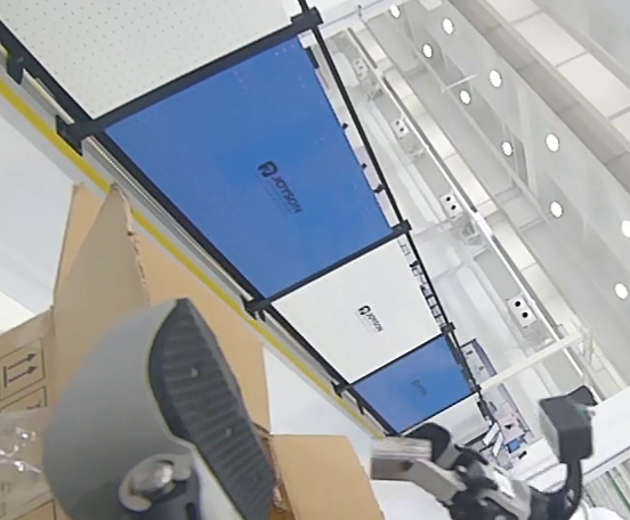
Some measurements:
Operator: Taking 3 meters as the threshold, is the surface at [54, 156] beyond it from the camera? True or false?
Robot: false
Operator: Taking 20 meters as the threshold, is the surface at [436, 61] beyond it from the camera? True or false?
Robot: false
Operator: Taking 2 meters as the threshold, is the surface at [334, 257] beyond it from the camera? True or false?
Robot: true
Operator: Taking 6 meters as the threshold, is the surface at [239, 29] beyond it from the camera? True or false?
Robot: false
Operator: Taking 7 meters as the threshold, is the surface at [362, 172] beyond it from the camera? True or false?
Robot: false
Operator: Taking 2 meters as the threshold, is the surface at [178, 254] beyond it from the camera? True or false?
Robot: true
